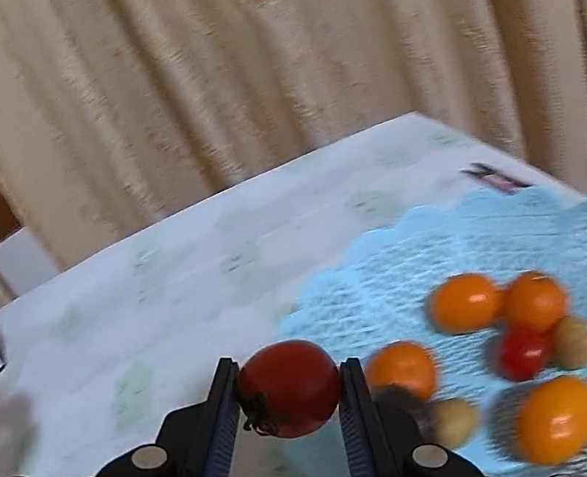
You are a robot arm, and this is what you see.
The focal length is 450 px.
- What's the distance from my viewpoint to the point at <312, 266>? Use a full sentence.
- In this image, the depth of the point at <312, 266> is roughly 0.371 m.
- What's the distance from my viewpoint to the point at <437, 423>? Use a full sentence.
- In this image, the depth of the point at <437, 423> is roughly 0.175 m.
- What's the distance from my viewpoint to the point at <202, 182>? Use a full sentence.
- In this image, the depth of the point at <202, 182> is roughly 0.799 m.
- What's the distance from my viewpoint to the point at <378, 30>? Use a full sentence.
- In this image, the depth of the point at <378, 30> is roughly 0.719 m.
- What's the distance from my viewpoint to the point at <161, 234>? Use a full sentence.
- In this image, the depth of the point at <161, 234> is roughly 0.518 m.
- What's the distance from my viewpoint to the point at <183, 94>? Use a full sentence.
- In this image, the depth of the point at <183, 94> is roughly 0.615 m.
